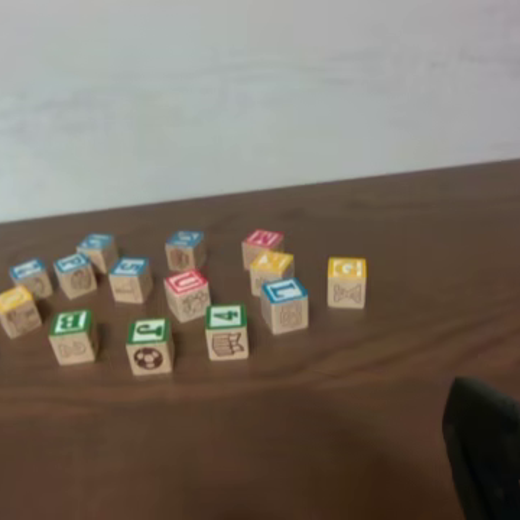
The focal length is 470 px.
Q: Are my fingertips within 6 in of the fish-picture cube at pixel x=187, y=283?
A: Nope
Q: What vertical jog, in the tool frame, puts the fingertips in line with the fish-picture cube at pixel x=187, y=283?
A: Down: 4.5 in
